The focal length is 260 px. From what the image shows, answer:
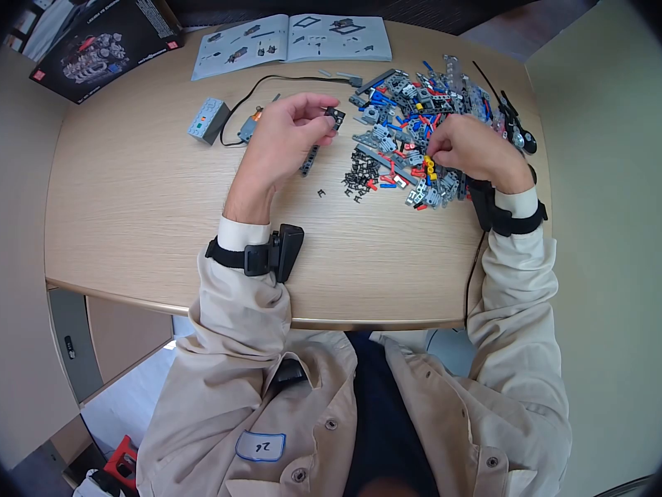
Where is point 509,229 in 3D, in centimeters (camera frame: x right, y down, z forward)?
(20.9, -2.3, 24.3)

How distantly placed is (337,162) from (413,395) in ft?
1.05

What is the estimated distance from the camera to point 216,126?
1.082 ft

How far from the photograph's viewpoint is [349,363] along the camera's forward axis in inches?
12.91

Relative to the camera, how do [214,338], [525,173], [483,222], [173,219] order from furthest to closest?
1. [173,219]
2. [483,222]
3. [214,338]
4. [525,173]

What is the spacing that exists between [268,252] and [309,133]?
0.13 metres

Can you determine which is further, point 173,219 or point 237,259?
point 173,219

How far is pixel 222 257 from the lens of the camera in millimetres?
255

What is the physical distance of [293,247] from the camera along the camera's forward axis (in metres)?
0.31

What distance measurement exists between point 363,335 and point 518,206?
0.39 m

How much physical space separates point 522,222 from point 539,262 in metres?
0.07

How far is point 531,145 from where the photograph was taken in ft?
1.12

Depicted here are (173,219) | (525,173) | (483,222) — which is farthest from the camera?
(173,219)

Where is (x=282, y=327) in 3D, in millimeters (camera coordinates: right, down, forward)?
(-67, 109, 338)

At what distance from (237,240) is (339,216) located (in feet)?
0.50

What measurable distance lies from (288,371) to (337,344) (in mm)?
120

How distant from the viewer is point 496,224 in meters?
0.27

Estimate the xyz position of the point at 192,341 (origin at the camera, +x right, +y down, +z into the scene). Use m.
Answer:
(-0.183, 0.122, 0.285)

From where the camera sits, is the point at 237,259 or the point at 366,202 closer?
the point at 237,259

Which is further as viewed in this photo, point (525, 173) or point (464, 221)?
point (464, 221)

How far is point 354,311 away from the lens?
1.167 feet

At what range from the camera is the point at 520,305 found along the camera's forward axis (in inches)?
10.25

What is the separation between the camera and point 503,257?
259 millimetres
